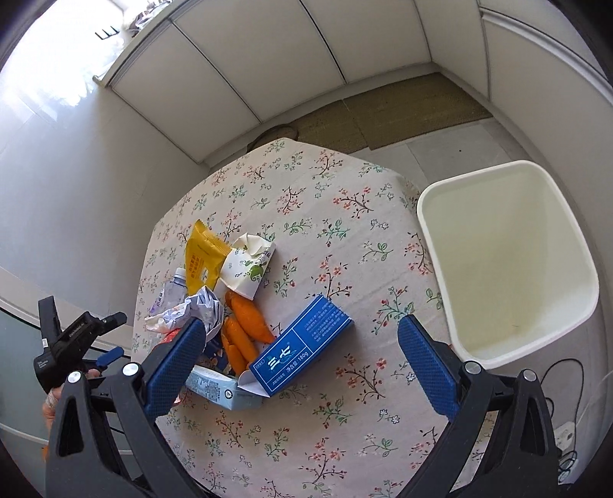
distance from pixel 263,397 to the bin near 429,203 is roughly 31.5 centimetres
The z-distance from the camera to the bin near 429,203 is 25.8 centimetres.
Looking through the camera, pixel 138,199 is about 70.5 centimetres away.
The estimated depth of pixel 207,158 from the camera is 107.1 centimetres.
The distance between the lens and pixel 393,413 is 18.2 centimetres.
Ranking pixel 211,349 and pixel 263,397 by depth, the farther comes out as pixel 211,349.
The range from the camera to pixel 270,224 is 36.1 centimetres.
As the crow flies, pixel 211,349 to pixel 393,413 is 24.7 centimetres.
